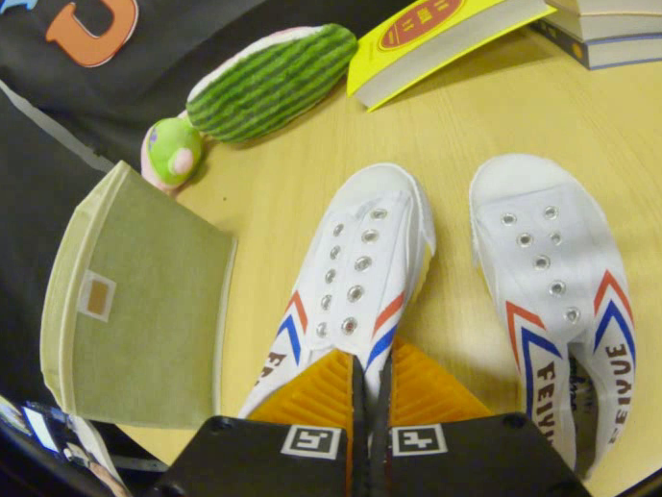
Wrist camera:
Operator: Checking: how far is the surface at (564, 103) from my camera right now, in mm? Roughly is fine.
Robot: 210
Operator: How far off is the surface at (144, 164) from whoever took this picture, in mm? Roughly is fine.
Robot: 507
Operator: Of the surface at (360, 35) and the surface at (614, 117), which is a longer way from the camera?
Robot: surface at (360, 35)
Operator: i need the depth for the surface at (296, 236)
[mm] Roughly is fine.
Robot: 317
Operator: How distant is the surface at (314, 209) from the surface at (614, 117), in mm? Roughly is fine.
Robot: 335
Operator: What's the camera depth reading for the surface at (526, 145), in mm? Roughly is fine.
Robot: 224
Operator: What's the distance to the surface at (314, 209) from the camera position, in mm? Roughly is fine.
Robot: 325
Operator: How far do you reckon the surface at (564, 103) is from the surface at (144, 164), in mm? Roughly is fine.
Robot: 676
